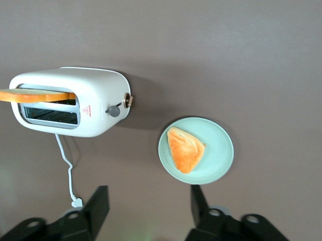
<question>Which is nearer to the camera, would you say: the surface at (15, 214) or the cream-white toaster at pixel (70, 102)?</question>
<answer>Looking at the surface at (15, 214) and the cream-white toaster at pixel (70, 102), what sits nearer the lens is the cream-white toaster at pixel (70, 102).</answer>
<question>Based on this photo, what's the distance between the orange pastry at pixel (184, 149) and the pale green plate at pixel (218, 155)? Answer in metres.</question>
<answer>Measured point to point, the orange pastry at pixel (184, 149) and the pale green plate at pixel (218, 155) are 0.101 metres apart.</answer>
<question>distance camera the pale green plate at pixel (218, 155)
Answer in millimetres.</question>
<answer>The estimated depth of the pale green plate at pixel (218, 155) from the camera is 522 millimetres.</answer>
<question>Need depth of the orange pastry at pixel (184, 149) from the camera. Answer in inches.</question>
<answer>The orange pastry at pixel (184, 149) is at a depth of 19.4 inches.</answer>
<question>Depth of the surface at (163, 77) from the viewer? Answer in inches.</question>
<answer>The z-distance from the camera to the surface at (163, 77) is 19.5 inches.</answer>
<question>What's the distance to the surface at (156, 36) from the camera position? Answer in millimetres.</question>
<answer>The surface at (156, 36) is at a depth of 468 millimetres.</answer>
